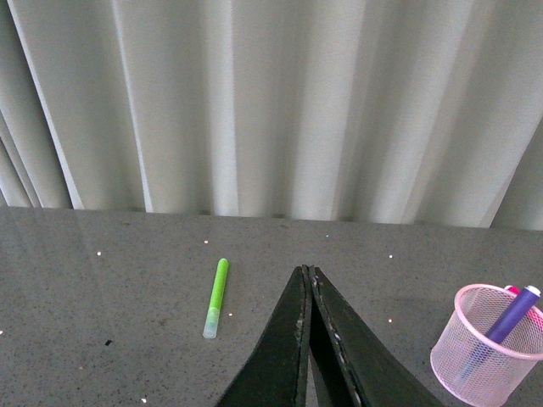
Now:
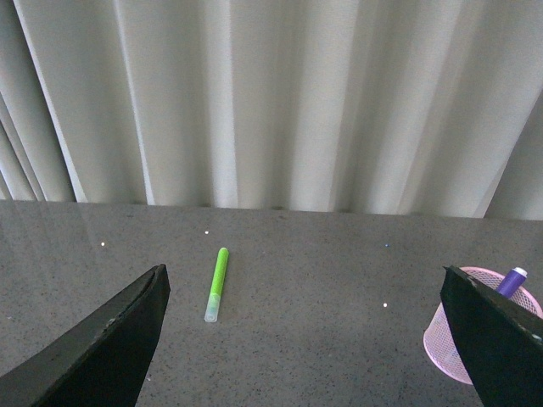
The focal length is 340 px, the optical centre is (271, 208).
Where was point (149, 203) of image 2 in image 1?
[148, 210]
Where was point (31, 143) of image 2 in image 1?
[26, 149]
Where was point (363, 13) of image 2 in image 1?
[369, 18]
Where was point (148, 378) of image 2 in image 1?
[144, 399]
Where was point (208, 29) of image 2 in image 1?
[209, 33]
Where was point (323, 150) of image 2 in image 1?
[326, 158]
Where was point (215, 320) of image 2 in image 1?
[214, 336]
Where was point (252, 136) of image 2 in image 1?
[253, 142]
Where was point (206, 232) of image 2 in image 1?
[206, 242]
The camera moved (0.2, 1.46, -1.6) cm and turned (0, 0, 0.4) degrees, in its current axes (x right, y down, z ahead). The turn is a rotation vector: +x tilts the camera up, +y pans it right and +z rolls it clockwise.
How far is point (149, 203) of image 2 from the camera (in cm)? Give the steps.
Match in image 1: (148, 210)
Lens distortion: small
Without the rotation = (148, 210) rotated by (0, 0, -0.4) degrees = (148, 211)
Disparity in y = 211 - 203 = 8 px, too small to triangulate
Estimated depth ≈ 65.3 cm
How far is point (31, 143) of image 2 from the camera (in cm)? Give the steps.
Match in image 1: (26, 149)
Lens distortion: small
Without the rotation = (26, 149) rotated by (0, 0, -0.4) degrees = (26, 151)
Disparity in y = 151 - 143 = 8 px, too small to triangulate
Estimated depth ≈ 57.4 cm
